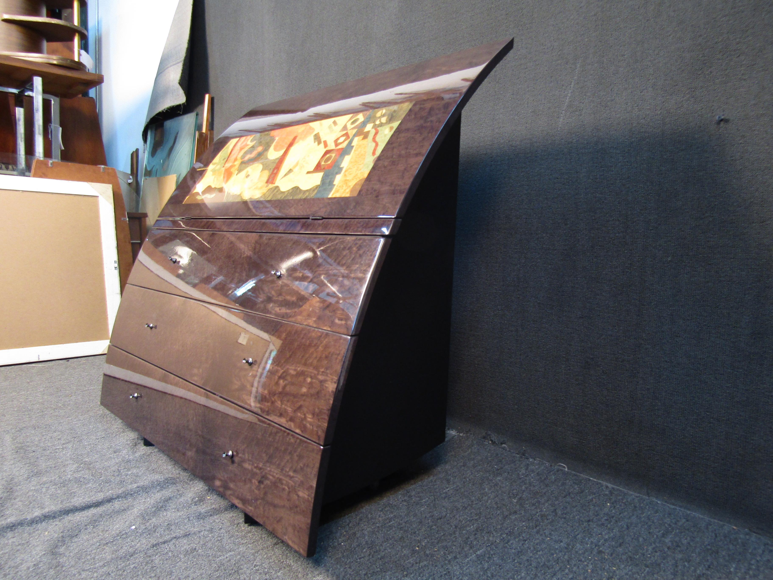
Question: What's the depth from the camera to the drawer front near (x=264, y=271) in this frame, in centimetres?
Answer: Roughly 152 centimetres from the viewpoint.

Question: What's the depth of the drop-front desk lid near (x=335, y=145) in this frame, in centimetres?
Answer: Roughly 158 centimetres from the viewpoint.

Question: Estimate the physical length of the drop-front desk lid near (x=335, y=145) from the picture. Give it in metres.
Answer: I'd put the drop-front desk lid near (x=335, y=145) at 1.03 metres.

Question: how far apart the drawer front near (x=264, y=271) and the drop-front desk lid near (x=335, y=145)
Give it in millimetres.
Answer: About 384 millimetres apart.

